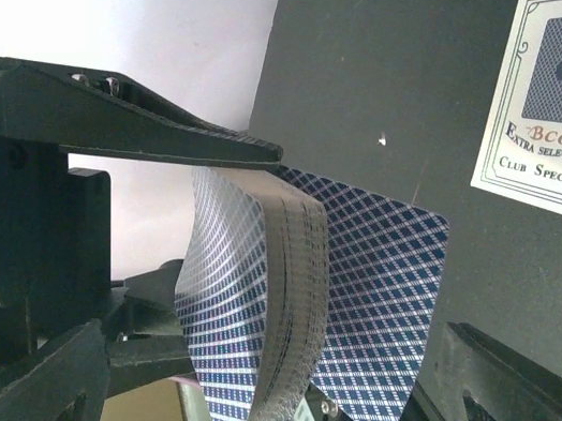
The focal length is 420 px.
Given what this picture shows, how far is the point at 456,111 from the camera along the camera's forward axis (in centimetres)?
23.9

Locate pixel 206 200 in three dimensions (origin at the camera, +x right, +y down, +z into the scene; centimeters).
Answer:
(-2.3, -0.3, 12.8)

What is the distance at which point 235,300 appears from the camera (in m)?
0.10

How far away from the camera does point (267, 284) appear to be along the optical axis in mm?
89

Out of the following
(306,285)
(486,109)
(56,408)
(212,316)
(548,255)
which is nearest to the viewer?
(56,408)

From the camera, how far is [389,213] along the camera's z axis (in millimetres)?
105

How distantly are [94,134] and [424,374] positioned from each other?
0.774ft

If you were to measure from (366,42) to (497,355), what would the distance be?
284 millimetres

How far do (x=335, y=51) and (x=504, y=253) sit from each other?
0.721 ft

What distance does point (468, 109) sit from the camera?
23.2cm

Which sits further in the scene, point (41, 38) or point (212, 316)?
point (41, 38)

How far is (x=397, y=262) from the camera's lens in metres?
0.10

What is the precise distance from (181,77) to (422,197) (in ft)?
1.28

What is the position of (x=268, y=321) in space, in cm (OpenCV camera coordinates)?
(-0.3, 2.4, 9.0)

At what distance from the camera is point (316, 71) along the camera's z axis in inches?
15.01

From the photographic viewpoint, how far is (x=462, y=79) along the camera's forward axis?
0.23m

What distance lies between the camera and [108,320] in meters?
0.16

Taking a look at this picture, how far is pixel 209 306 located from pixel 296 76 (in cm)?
33.8

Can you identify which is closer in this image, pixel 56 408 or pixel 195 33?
pixel 56 408

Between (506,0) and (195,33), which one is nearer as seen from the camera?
(506,0)

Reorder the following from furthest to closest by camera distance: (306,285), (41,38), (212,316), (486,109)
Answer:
(41,38)
(486,109)
(212,316)
(306,285)

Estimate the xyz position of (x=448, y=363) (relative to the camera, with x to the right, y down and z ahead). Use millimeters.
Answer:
(35, 32, 91)

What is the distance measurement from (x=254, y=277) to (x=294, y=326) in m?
0.01
